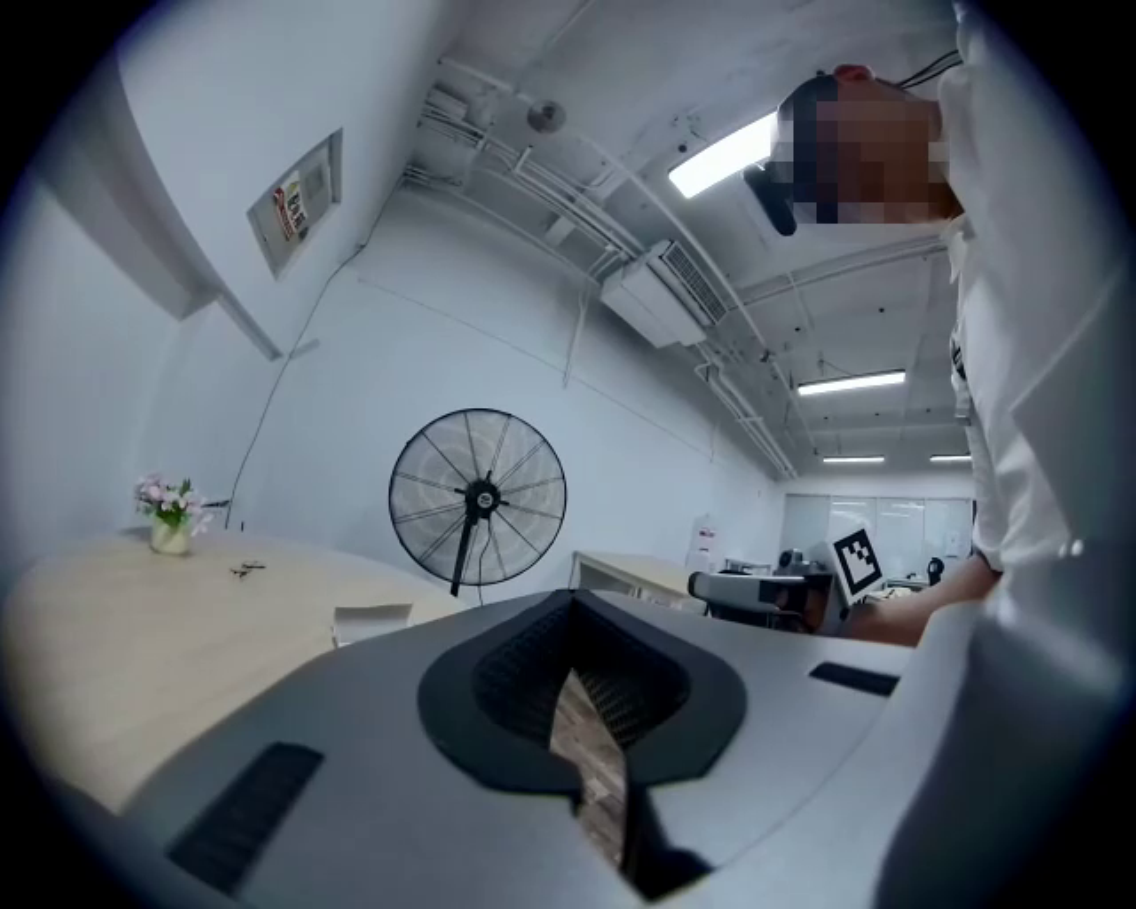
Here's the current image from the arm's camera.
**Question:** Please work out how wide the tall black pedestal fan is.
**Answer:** It's about 79.9 cm across.

